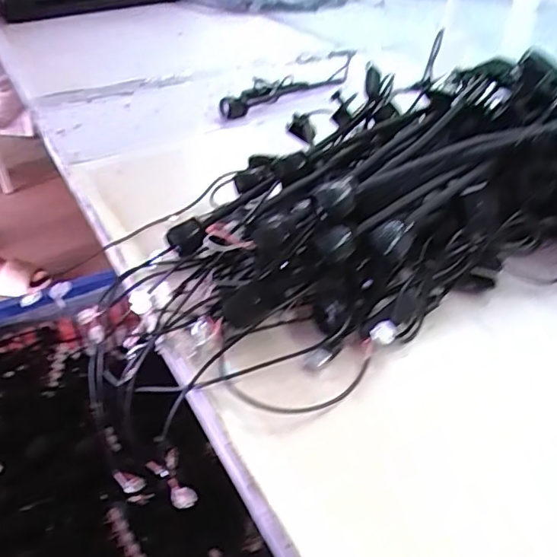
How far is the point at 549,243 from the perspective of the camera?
0.436 m

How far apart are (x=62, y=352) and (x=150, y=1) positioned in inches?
39.00

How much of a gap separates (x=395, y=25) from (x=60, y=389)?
3.351 feet

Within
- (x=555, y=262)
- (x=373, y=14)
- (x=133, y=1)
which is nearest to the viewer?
(x=555, y=262)

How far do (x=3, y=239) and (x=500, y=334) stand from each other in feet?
6.980

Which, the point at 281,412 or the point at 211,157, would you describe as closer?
the point at 281,412

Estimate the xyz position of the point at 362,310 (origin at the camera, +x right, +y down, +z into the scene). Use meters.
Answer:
(0.060, 0.023, 0.392)

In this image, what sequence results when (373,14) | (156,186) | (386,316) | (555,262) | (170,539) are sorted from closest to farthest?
(386,316), (555,262), (156,186), (170,539), (373,14)

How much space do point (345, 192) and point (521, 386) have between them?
6.81 inches

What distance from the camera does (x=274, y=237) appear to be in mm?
386

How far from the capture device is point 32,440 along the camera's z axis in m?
0.693

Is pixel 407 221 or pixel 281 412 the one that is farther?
pixel 407 221

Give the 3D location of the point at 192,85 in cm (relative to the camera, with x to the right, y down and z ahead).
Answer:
(-12.9, -29.1, 83.0)

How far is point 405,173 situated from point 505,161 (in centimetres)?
7.9

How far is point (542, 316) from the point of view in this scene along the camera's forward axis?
0.403 m

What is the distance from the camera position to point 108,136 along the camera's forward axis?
0.772 m

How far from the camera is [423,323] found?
15.54 inches

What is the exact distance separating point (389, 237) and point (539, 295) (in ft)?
0.449

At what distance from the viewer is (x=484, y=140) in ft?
1.386

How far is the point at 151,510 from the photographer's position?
0.734 m

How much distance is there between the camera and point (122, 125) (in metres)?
0.774

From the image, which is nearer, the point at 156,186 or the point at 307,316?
the point at 307,316

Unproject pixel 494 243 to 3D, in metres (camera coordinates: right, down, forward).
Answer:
(0.165, -0.027, 0.420)
